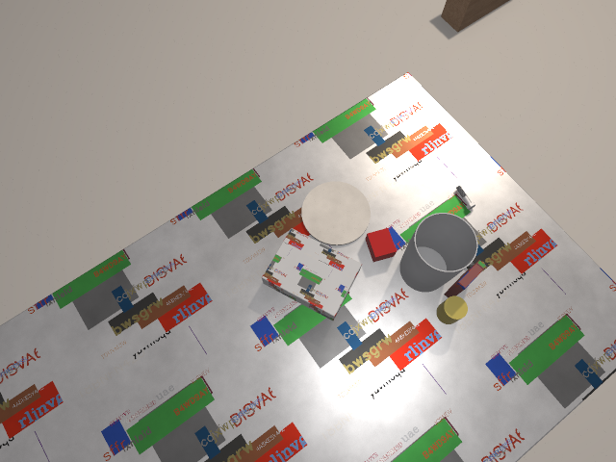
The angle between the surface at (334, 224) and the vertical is 90 deg.
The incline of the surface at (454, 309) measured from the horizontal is 0 deg.
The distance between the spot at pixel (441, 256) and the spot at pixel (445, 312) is 0.097 meters.
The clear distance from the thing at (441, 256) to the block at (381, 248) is 0.010 meters.
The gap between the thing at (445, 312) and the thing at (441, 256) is 0.019 meters.
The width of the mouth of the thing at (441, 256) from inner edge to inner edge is 0.075 meters.
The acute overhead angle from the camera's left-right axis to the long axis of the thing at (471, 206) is 64 deg.
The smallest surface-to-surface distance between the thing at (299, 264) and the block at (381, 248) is 0.024 meters.
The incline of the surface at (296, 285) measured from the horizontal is 0 deg.
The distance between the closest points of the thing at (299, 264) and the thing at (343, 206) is 0.012 meters.
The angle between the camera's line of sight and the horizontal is 69 deg.
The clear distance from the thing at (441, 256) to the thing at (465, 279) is 0.007 meters.
